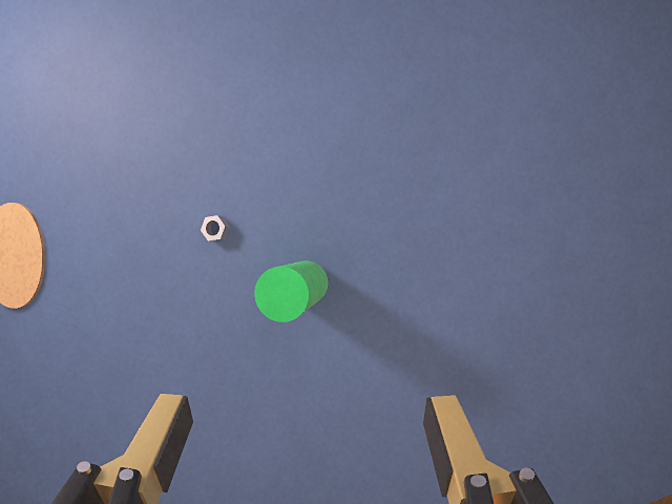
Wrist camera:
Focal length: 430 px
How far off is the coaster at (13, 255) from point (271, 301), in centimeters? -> Best guess: 27.7 centimeters.
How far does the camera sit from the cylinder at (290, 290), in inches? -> The cylinder at (290, 290) sits about 8.6 inches away.
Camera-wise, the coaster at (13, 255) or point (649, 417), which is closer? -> Point (649, 417), it seems.
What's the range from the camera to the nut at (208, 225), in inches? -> The nut at (208, 225) sits about 11.2 inches away.
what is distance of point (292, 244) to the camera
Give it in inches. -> Point (292, 244) sits about 11.1 inches away.
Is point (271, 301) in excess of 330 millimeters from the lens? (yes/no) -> No.
